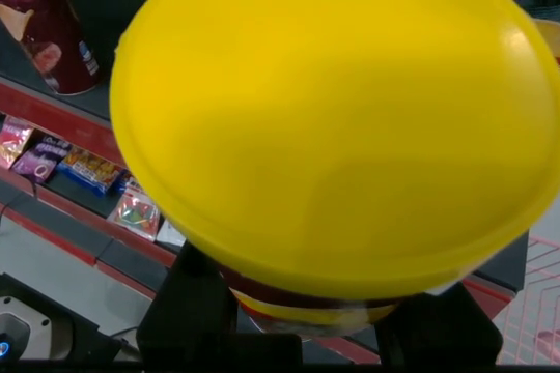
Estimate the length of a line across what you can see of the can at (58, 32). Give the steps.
Physical span: about 5.9 cm
Edges: (27, 54), (77, 20)
Span in the image = sqrt((77 - 27)^2 + (54 - 20)^2) = 60 px
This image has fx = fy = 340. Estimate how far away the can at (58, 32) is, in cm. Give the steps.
Depth = focal length * physical span / span in the image = 340 * 5.9 / 60 = 33.4 cm
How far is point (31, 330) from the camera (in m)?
0.384
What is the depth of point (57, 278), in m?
1.199
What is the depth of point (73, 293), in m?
1.176
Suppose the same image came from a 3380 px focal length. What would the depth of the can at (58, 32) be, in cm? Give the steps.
Depth = focal length * physical span / span in the image = 3380 * 5.9 / 60 = 332.4 cm
